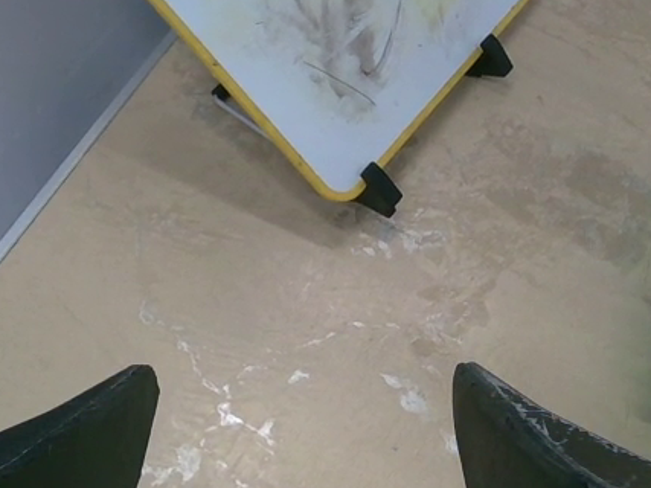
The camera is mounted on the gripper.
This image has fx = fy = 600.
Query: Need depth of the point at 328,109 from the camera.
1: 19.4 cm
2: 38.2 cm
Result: 2
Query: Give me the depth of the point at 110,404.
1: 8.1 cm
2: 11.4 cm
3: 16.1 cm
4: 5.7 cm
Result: 2
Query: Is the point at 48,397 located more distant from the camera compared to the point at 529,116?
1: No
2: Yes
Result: 1
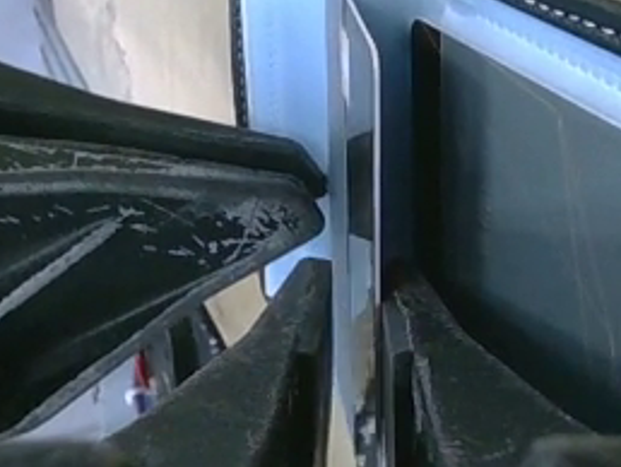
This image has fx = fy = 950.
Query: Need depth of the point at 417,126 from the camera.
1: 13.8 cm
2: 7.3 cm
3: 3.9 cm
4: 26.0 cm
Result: 1
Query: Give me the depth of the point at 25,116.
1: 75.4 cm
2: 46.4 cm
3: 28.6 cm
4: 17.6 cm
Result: 4
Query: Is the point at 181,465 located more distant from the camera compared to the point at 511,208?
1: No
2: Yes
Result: 1
